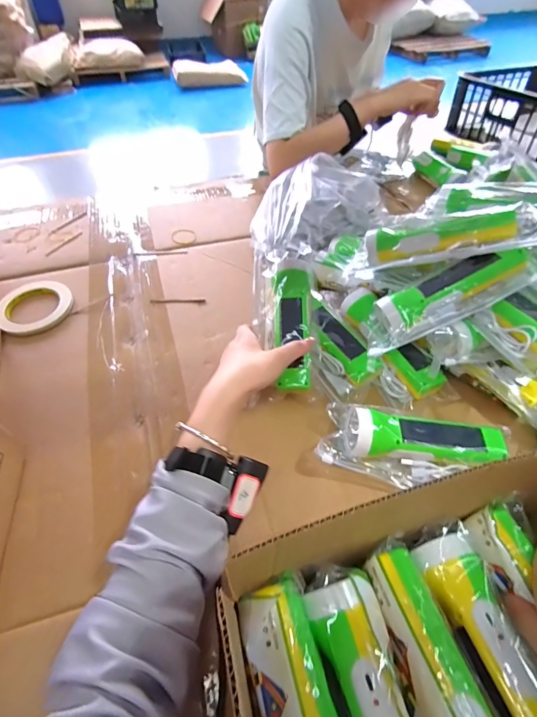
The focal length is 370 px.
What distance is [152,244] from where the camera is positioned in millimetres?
684

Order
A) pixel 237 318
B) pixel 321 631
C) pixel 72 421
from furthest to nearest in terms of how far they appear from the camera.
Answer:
1. pixel 237 318
2. pixel 72 421
3. pixel 321 631

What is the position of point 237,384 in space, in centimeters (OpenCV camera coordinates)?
(-3.0, 2.4, 35.2)

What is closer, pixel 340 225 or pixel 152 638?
pixel 152 638

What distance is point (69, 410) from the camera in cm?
45.0

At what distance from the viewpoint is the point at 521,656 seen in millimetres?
227

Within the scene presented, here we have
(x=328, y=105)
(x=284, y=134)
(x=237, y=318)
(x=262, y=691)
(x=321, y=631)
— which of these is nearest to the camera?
(x=262, y=691)

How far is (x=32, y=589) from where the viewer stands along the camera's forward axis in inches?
13.30

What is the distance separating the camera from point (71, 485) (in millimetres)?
397

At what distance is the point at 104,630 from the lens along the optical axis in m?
0.25

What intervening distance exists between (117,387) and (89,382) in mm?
42

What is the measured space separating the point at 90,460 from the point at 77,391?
10.6 centimetres

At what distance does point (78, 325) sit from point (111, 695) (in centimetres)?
45.5

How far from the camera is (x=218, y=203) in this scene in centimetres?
80.2

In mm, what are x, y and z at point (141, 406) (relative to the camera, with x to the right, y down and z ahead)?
(-157, 58, 453)

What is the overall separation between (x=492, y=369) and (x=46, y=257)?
73.1cm

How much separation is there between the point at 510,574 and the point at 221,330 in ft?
1.35

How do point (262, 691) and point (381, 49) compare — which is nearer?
point (262, 691)

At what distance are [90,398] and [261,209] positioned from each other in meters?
0.45

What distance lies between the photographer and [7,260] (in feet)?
2.11

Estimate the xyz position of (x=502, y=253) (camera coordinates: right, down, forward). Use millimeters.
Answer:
(264, -119, 426)

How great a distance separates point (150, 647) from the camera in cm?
25.6
